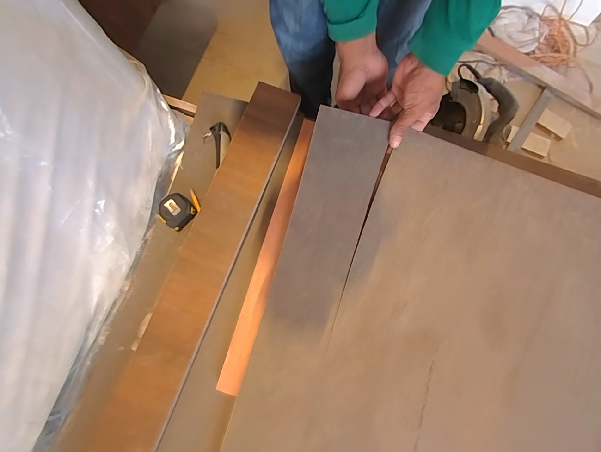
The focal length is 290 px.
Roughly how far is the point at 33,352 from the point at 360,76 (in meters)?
0.692

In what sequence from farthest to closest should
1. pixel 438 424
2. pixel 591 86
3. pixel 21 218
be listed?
pixel 591 86
pixel 438 424
pixel 21 218

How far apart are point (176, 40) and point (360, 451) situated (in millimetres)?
1232

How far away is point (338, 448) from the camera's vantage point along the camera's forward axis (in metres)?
0.487

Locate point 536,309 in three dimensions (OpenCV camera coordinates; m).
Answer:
(0.434, 0.153, 0.527)

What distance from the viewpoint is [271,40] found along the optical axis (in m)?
1.033

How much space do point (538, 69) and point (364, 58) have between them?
35.33 inches

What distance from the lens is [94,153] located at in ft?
1.552

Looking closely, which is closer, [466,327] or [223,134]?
[466,327]

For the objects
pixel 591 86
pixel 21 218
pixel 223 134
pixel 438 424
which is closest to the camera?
pixel 21 218

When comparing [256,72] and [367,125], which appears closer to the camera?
[367,125]

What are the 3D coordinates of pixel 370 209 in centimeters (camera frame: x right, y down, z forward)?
(12.5, -2.9, 51.4)

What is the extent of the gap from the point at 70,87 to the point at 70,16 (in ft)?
0.318

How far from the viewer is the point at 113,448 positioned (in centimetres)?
47.5

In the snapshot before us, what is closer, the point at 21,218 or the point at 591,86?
the point at 21,218

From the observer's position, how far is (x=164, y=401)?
0.499 metres

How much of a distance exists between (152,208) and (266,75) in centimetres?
66.9

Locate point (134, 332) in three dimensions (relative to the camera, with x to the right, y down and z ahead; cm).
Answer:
(-31.6, 20.3, 54.6)

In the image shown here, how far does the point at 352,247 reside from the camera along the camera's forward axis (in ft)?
1.723

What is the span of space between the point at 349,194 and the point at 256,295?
0.839 feet

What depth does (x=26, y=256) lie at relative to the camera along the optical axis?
41.9 cm

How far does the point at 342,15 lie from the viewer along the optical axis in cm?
41.9

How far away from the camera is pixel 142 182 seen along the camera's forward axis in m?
0.558
